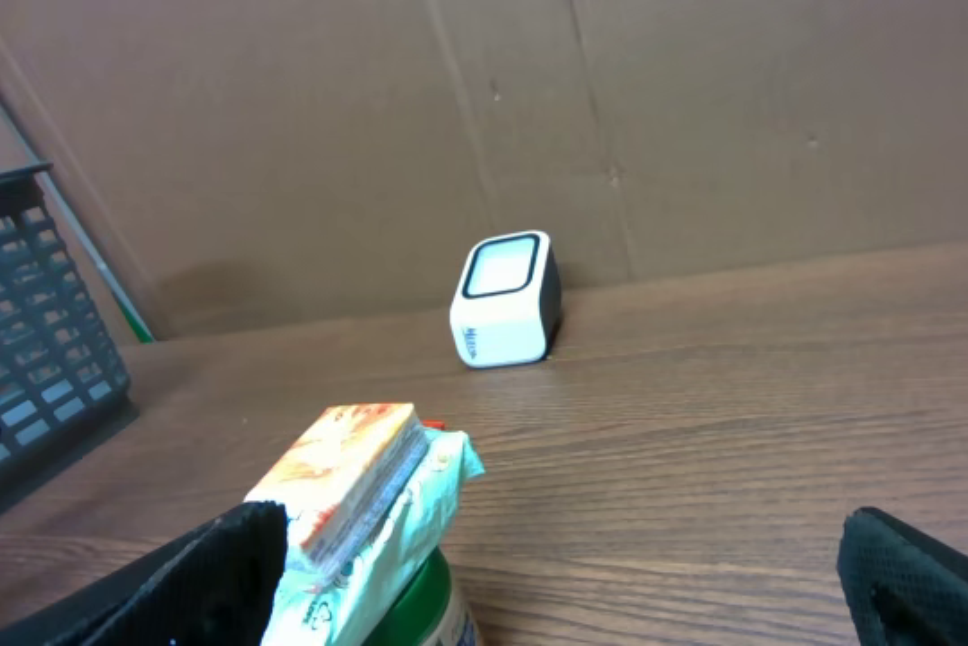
The gap between the jaw tips and the green-lidded jar is about 17.1 centimetres.
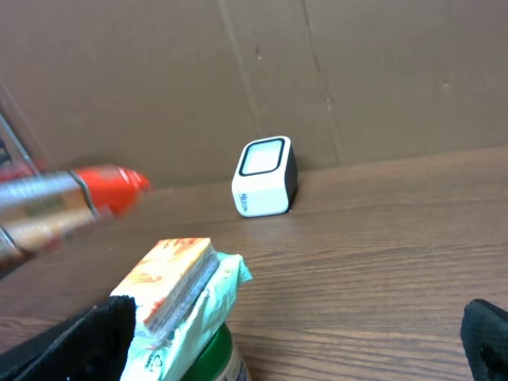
The gap between the jaw tips and the green-lidded jar is about 17.1 centimetres.
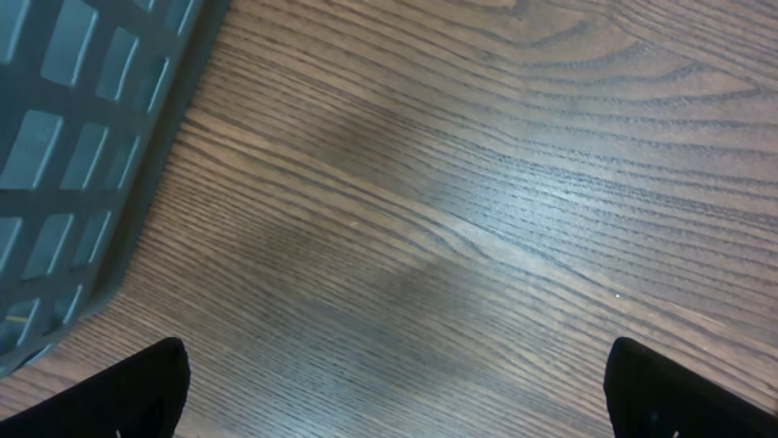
The gap between the jaw tips and the grey basket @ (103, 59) is about 14.2 centimetres.
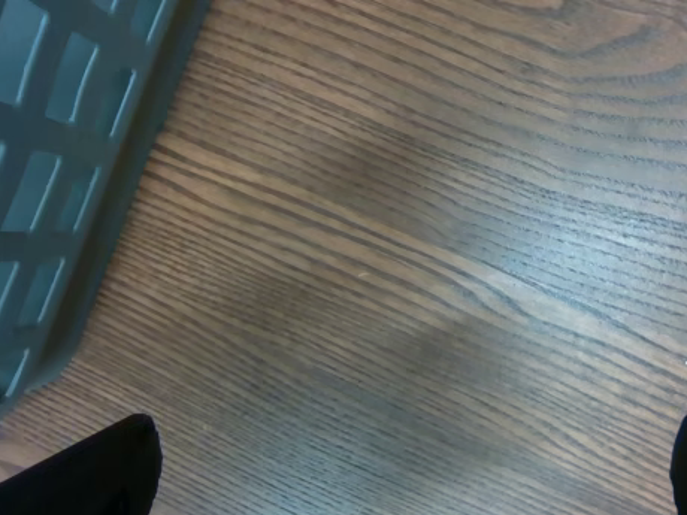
The gap between the jaw tips and the grey basket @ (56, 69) is about 14.2 centimetres.
